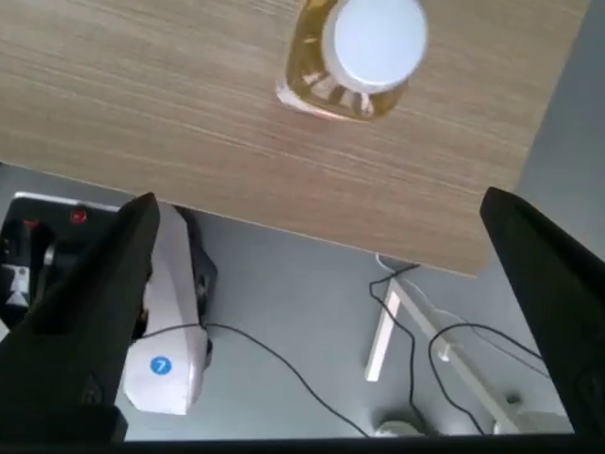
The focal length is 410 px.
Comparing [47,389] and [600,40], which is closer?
[47,389]

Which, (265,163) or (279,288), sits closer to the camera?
(265,163)

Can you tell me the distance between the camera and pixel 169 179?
320 millimetres

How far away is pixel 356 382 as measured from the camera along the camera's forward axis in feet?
4.101

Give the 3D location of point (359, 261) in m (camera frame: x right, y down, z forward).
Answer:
(0.155, 0.096, 1.134)

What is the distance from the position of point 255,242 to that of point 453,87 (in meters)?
0.804

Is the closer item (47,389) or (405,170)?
(47,389)

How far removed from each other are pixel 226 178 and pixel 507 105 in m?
0.238

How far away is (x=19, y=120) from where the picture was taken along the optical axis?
0.293 m

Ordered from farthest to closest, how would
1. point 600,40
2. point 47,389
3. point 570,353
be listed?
point 600,40 → point 570,353 → point 47,389

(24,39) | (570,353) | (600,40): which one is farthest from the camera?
(600,40)

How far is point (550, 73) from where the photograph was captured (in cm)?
33.6

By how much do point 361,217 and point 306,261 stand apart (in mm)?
770

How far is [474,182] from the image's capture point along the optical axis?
355mm

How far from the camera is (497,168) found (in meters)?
0.356

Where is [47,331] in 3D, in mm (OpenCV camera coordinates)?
(-48, 19, 73)

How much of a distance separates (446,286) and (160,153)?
105.1 centimetres

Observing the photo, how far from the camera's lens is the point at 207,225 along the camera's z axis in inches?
41.16

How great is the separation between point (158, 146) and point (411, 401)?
1.252 metres

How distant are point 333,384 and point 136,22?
1.161 m

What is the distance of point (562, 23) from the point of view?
325mm

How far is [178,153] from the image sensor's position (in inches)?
12.38

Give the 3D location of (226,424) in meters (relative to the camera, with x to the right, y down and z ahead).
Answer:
(-0.233, 0.598, 1.218)
